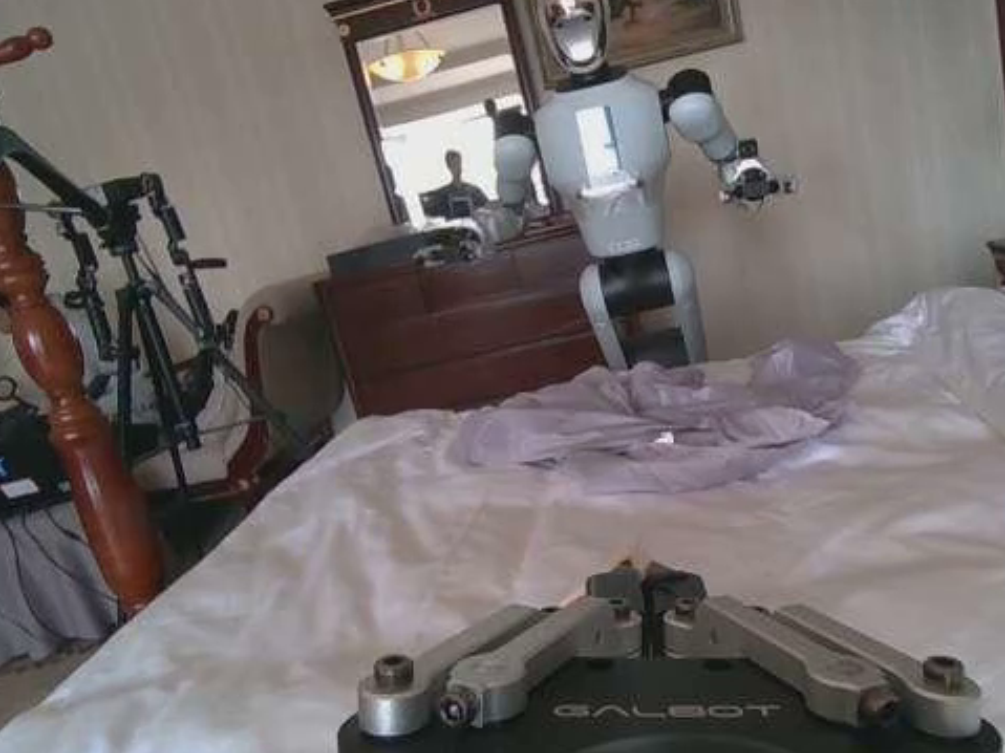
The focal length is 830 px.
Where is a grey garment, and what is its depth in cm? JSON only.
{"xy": [647, 428], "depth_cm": 114.4}
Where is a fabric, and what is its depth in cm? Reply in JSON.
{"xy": [941, 529], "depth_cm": 73.1}
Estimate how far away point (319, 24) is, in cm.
330.4
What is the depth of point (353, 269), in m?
3.062
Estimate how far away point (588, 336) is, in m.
3.113
